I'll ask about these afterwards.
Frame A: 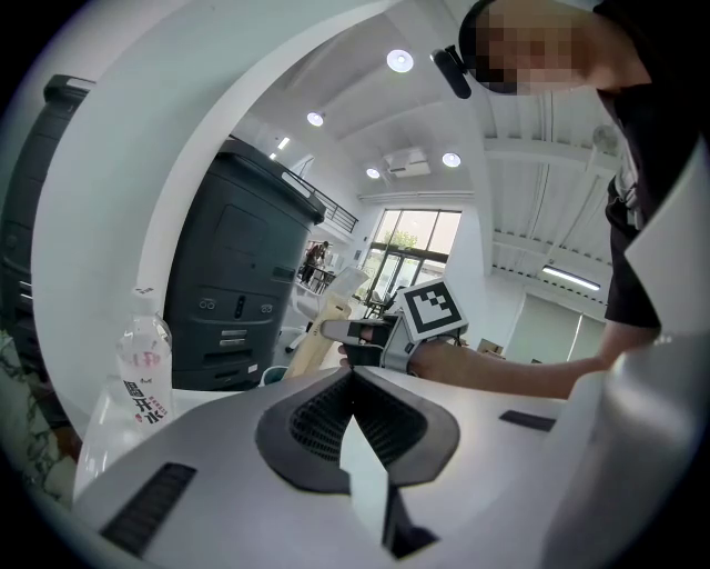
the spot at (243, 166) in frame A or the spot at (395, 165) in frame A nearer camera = The spot at (243, 166) in frame A.
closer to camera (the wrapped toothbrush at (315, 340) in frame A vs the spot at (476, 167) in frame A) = The wrapped toothbrush at (315, 340) in frame A.
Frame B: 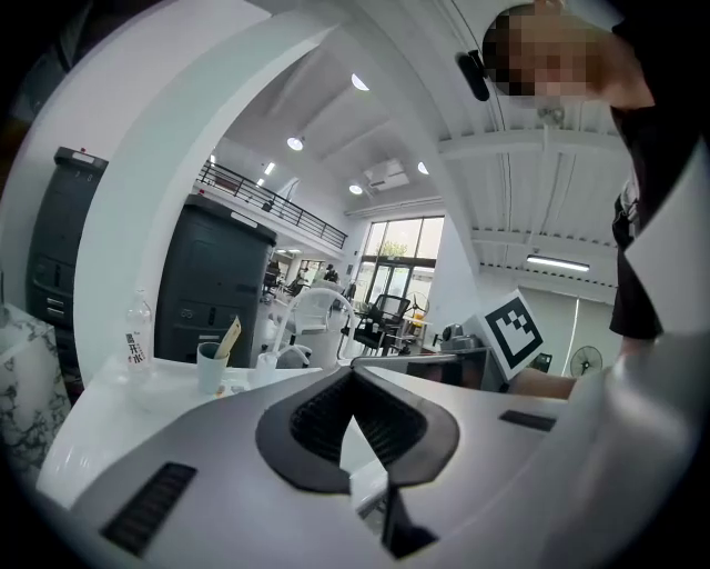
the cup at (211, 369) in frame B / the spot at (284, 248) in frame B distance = 650.5 centimeters.
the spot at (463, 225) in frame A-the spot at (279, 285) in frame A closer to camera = The spot at (279, 285) in frame A.
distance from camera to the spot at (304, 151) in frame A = 481.9 centimeters.
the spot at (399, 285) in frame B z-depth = 547.5 centimeters.
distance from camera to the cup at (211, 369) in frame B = 29.2 centimeters.
